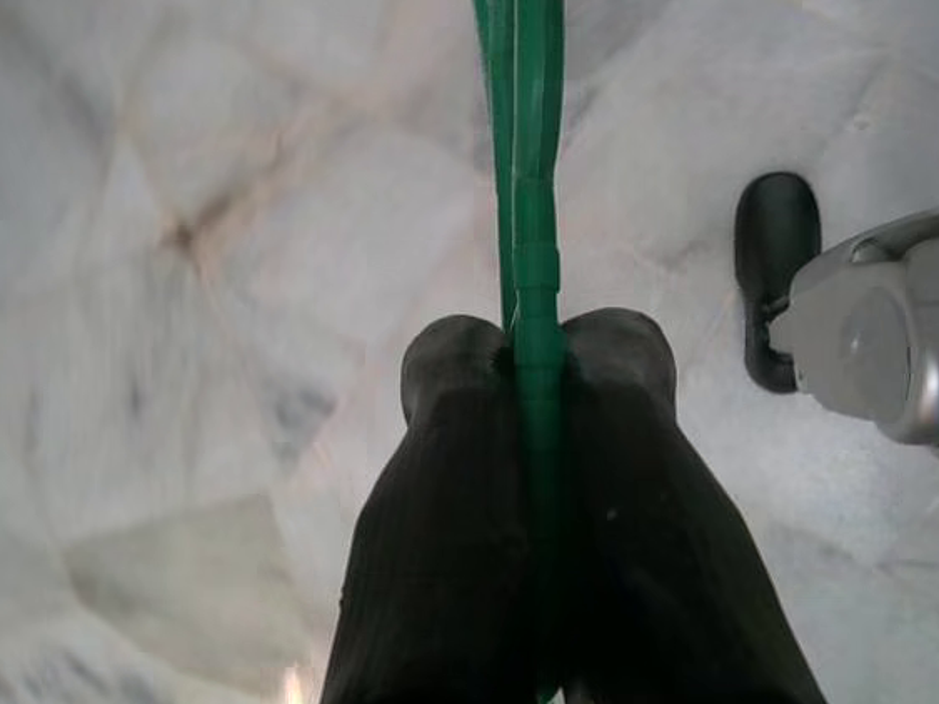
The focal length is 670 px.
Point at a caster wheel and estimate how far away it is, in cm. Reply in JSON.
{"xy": [779, 227], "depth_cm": 55.0}
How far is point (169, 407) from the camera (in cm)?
78.8
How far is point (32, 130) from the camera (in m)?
0.831
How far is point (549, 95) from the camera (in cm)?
7.8
